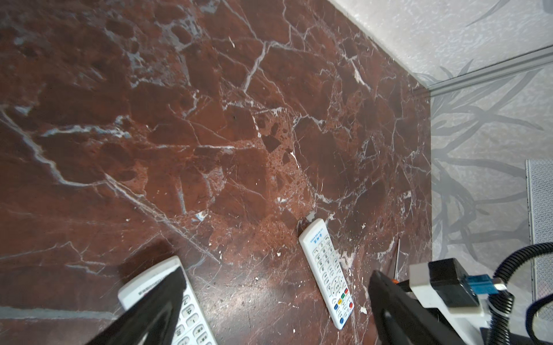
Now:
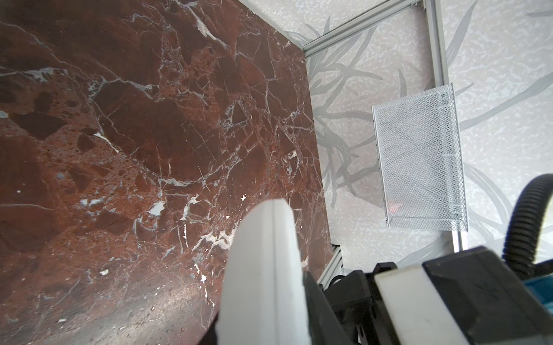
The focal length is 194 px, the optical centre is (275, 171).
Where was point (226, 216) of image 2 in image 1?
[349, 239]
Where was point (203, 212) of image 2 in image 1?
[336, 229]
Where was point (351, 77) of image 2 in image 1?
[490, 123]
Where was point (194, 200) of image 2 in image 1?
[332, 217]
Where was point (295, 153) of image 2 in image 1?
[409, 194]
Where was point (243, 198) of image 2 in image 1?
[363, 226]
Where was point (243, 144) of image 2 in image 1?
[370, 176]
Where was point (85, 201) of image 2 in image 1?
[279, 198]
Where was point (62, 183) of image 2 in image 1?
[272, 183]
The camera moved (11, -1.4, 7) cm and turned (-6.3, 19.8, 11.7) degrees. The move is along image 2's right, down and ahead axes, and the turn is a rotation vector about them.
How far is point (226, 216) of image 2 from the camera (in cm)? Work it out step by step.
In image 1: (349, 239)
Lens distortion: small
Without the rotation = (349, 239) rotated by (6.3, -19.8, -11.7) degrees = (287, 204)
Disparity in x = 287 − 226 = 61 px
Pixels from centre = 287 − 275 = 12 px
Depth = (focal length × move right − pixels from centre × move ahead) / disparity = (194 × 11 − 12 × 7) / 61 = (2134 − 84) / 61 = 2050 / 61 = 33.6 cm
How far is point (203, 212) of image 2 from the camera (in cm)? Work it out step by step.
In image 1: (336, 229)
Lens distortion: small
Without the rotation = (336, 229) rotated by (6.3, -19.8, -11.7) degrees = (274, 198)
Disparity in x = 274 − 203 = 71 px
Pixels from centre = 274 − 275 = -1 px
Depth = (focal length × move right − pixels from centre × move ahead) / disparity = (194 × 11 − (-1) × 7) / 71 = (2134 − (-7)) / 71 = 2141 / 71 = 30.2 cm
